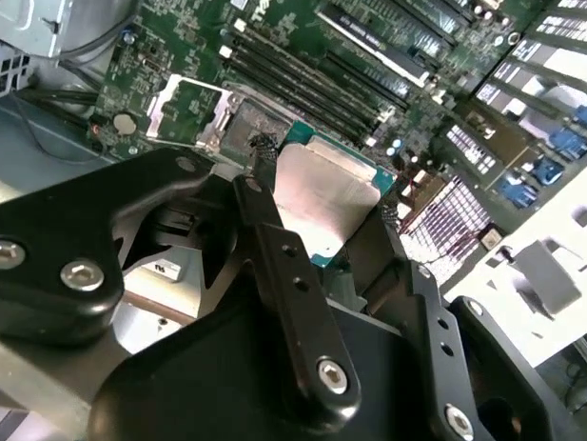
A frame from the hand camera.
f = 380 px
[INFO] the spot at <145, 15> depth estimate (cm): 30.2
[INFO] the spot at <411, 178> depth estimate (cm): 37.0
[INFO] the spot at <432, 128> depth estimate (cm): 35.3
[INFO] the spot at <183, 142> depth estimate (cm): 36.0
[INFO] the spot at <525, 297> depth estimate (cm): 47.3
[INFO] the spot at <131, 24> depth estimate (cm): 30.5
